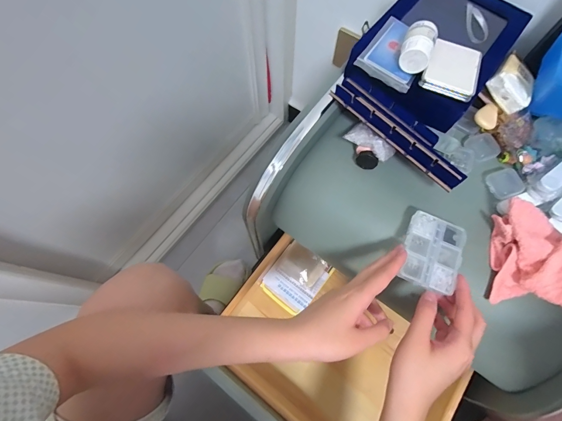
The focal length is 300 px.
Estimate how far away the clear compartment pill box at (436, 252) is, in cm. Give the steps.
Endpoints: (443, 220), (424, 288)
Actual span ≈ 8.1 cm
Span in pixels = √((443 − 424)² + (288 − 220)²) = 71 px
Depth = focal length × actual span / span in pixels = 300 × 8.1 / 71 = 34.2 cm
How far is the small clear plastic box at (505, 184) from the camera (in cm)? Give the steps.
Endpoints: (488, 190), (520, 177)
Actual span ≈ 4.2 cm
Span in pixels = √((520 − 488)² + (190 − 177)²) = 35 px
Depth = focal length × actual span / span in pixels = 300 × 4.2 / 35 = 36.0 cm
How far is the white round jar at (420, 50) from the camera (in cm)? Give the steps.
Endpoints: (426, 20), (408, 73)
Actual span ≈ 6.3 cm
Span in pixels = √((426 − 408)² + (73 − 20)²) = 56 px
Depth = focal length × actual span / span in pixels = 300 × 6.3 / 56 = 33.8 cm
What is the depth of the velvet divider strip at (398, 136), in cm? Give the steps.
Endpoints: (336, 84), (458, 185)
Actual span ≈ 18.6 cm
Span in pixels = √((458 − 336)² + (185 − 84)²) = 158 px
Depth = focal length × actual span / span in pixels = 300 × 18.6 / 158 = 35.3 cm
